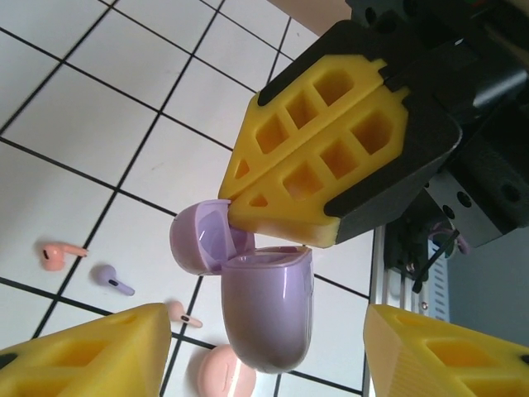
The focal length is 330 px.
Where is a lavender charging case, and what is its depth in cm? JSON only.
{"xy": [267, 281], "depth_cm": 7.5}
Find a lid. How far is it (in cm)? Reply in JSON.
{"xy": [204, 241], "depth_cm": 8.5}
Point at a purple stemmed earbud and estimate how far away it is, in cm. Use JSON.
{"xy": [105, 275], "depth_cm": 25.9}
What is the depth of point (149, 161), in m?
0.319
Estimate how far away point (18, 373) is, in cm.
6.2
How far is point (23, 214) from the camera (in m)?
0.253
